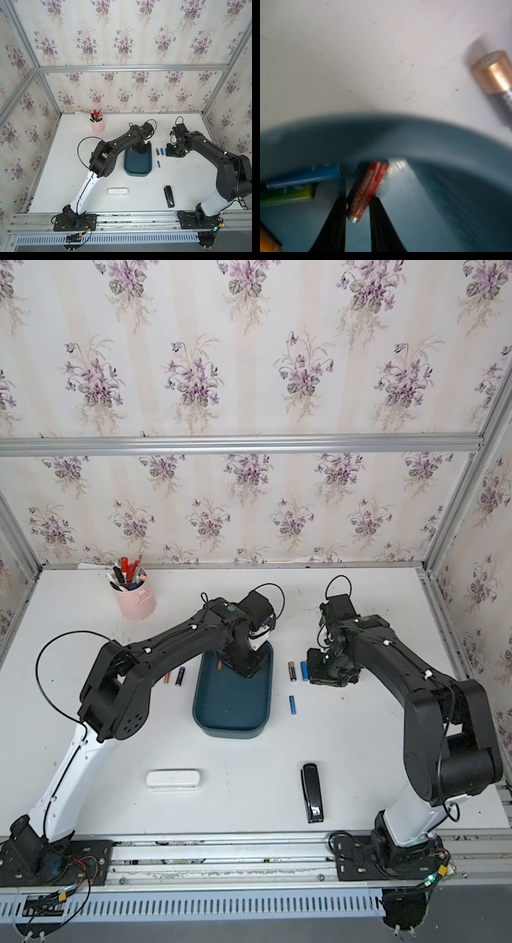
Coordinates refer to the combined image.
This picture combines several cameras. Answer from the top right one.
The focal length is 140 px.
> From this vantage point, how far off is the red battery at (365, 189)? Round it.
9 cm
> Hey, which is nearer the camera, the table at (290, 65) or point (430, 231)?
the table at (290, 65)
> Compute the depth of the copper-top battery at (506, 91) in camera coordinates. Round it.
9 cm
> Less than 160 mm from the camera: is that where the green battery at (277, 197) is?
yes
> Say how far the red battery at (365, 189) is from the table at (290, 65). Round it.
8 cm
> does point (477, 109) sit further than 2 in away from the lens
yes
